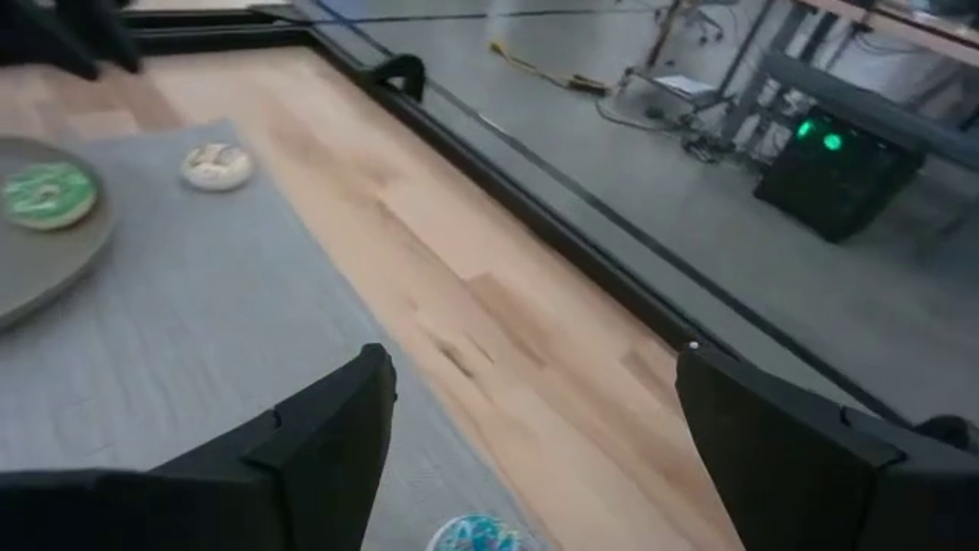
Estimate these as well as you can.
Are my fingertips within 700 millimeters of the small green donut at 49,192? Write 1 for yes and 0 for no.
1

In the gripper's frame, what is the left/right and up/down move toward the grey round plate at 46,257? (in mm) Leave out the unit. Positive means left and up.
+281, -38

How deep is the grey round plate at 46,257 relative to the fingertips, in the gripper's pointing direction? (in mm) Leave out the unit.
188

